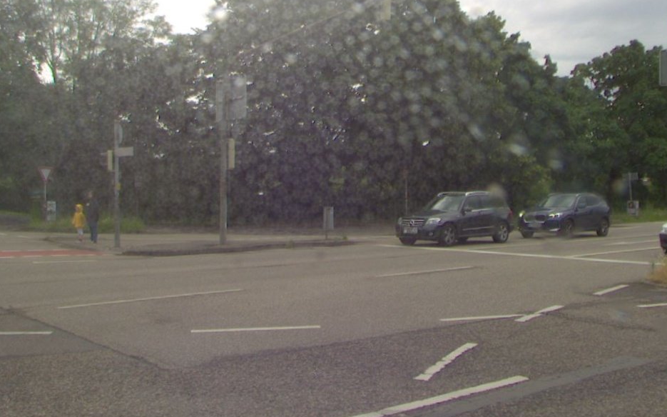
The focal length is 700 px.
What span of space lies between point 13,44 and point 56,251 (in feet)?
69.8

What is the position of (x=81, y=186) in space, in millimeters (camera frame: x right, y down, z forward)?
(-14740, -1250, 40239)

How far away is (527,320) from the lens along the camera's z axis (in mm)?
8482

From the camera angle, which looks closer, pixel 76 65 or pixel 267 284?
pixel 267 284

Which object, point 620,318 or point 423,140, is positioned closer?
point 620,318

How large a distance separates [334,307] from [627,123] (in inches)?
2147

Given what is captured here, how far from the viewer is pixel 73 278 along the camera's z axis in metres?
12.6

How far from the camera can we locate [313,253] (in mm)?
19562

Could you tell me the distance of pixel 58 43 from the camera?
3822 centimetres

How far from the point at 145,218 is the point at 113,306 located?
28956 millimetres

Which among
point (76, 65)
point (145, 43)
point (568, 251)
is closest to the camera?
point (568, 251)

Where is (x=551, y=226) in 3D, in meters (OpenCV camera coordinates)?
(7.73, 0.60, 25.48)

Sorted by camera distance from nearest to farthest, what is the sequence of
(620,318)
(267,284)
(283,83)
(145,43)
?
(620,318), (267,284), (283,83), (145,43)

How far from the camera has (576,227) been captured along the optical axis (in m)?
26.1

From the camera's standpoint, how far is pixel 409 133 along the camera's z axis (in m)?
34.0

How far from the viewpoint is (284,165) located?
34.2m

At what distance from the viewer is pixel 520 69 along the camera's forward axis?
42.5 meters

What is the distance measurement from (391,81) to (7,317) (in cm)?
2581

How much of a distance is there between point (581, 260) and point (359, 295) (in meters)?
8.55

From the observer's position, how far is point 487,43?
42200mm

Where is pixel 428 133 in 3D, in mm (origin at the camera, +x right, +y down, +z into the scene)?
(5218, -3982, 39144)

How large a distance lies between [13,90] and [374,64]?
18.6 metres

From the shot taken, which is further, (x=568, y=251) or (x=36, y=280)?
(x=568, y=251)
